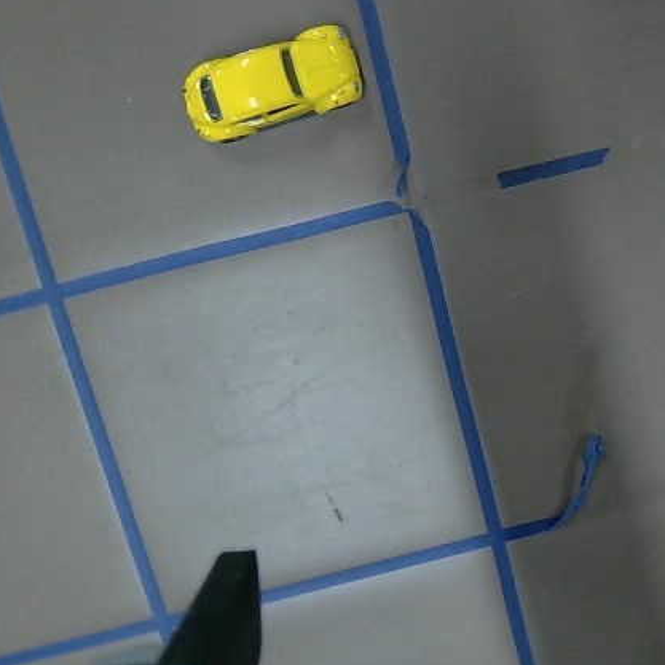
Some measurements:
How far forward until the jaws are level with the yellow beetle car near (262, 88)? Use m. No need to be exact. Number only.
0.28
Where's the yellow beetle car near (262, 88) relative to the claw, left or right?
left
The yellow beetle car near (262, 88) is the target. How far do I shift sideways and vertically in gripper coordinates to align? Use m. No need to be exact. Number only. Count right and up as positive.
-0.11, 0.15
